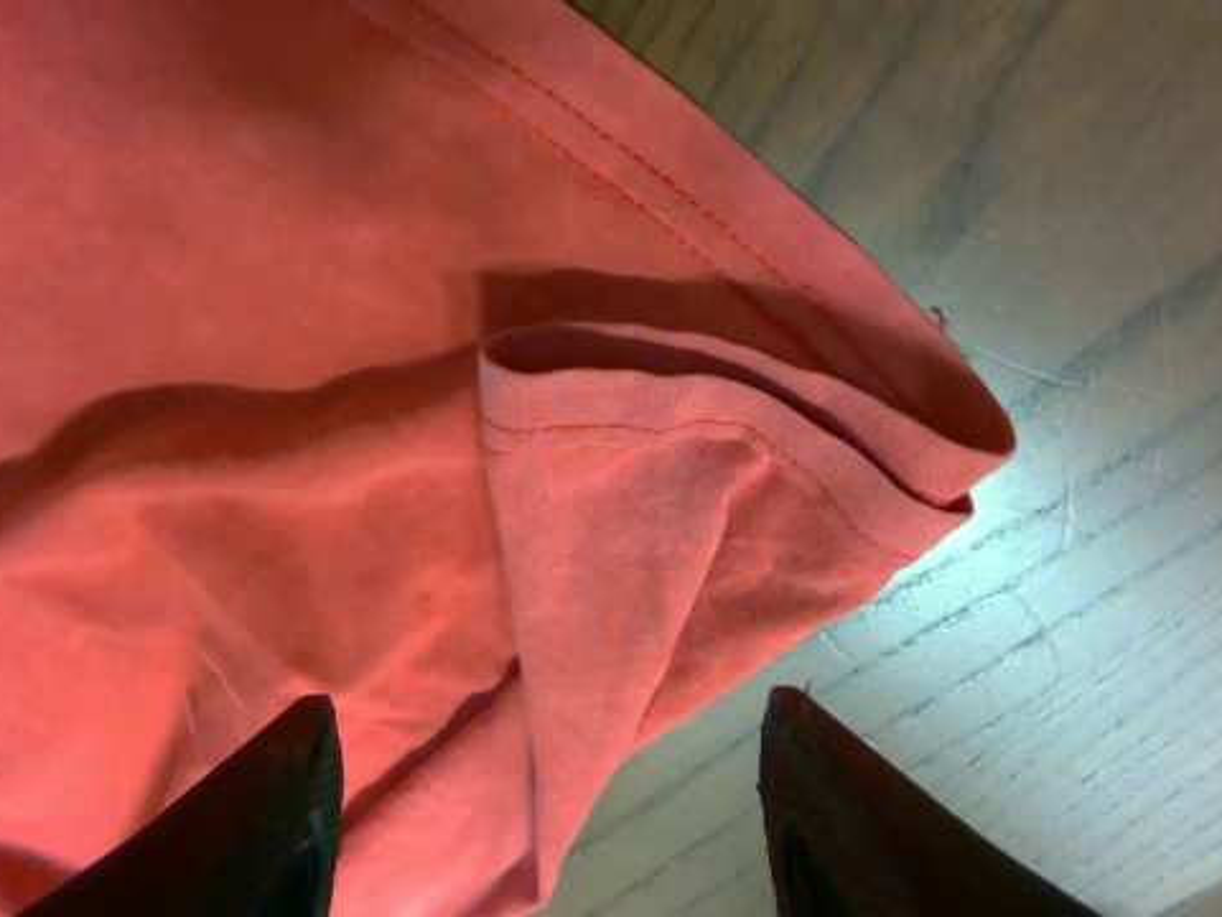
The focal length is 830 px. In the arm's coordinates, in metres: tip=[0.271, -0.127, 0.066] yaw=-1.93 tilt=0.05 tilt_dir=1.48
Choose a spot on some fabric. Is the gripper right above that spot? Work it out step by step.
Fabric: pixel (316, 365)
Where the gripper would land: (562, 491)
Error right in the picture ≈ -0.048 m
Error up in the picture ≈ 0.019 m
Picture right, in the arm's axes = (cos(yaw), sin(yaw)) = (cos(-1.93), sin(-1.93)) = (-0.352, -0.936)
Picture up, in the arm's axes = (-sin(yaw), cos(yaw)) = (0.936, -0.352)
Move = error right × picture right + error up × picture up = -0.048 × (-0.352, -0.936) + 0.019 × (0.936, -0.352) = (0.035, 0.038) m
New position = tip + move = (0.271, -0.127) + (0.035, 0.038) = (0.306, -0.089) m
Distance to move = √(0.035² + 0.038²) = 0.052 m
Lined up (within 0.02 m)? 0.052 ≥ 0.02, so no
